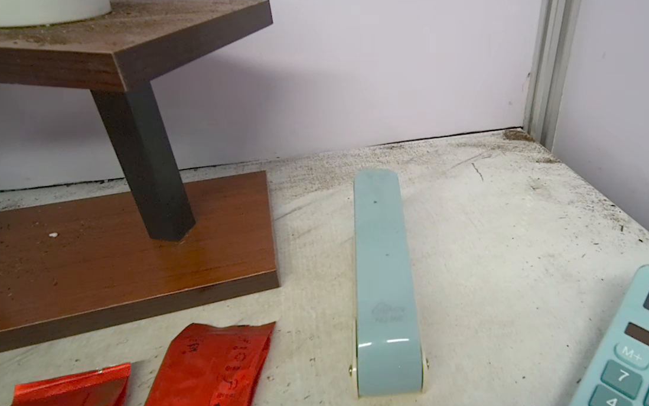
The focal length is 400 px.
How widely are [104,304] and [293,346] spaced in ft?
0.416

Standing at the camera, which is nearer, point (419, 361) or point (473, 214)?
point (419, 361)

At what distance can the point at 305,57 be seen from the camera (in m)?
0.432

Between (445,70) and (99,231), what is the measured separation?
1.213ft

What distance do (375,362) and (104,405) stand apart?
0.466 feet

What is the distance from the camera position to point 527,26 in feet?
1.438

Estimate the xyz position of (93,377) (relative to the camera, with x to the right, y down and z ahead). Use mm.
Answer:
(-125, 92, 249)

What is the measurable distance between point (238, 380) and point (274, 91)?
29.3cm

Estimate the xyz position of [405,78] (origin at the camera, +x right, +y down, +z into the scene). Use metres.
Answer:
(0.096, -0.133, 0.455)

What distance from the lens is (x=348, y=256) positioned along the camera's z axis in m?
0.322

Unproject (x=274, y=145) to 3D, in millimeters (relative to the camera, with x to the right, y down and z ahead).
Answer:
(-50, -59, 474)

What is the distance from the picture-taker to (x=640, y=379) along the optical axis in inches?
6.89

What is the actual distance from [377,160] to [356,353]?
0.282m

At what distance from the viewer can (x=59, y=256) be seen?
0.339m

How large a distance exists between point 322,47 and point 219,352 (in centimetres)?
30.1

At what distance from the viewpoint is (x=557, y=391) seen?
7.91 inches

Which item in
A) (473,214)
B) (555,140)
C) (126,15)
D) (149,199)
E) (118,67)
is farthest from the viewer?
(555,140)

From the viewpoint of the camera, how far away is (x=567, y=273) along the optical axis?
274mm

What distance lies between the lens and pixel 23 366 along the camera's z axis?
0.278 meters

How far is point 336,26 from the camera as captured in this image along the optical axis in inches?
16.59

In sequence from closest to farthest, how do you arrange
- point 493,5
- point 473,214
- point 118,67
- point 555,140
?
point 118,67 < point 473,214 < point 493,5 < point 555,140

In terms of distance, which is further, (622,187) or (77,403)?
(622,187)
